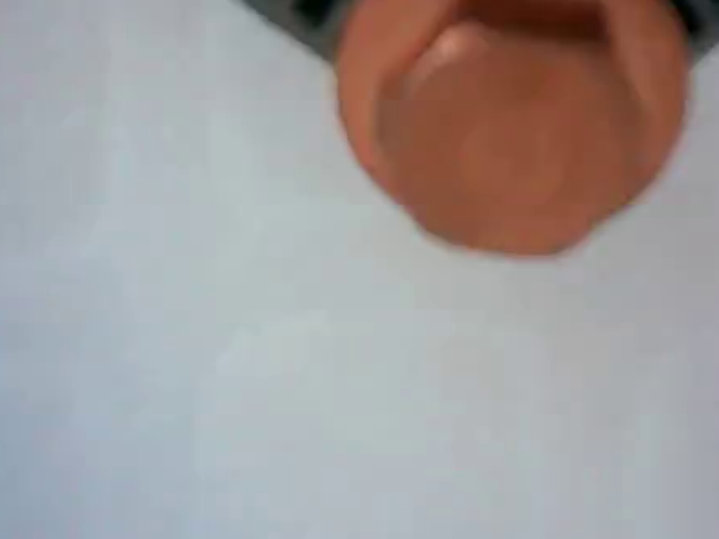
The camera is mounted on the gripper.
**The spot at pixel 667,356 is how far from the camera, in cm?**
Estimated at 26.6cm.

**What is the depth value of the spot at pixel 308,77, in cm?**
22.4cm, roughly.

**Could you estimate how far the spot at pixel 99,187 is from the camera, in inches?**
8.4in or so.

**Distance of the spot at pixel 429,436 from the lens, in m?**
Approximately 0.250m.

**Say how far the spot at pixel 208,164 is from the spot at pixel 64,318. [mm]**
~63mm

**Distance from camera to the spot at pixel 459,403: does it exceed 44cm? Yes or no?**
No.

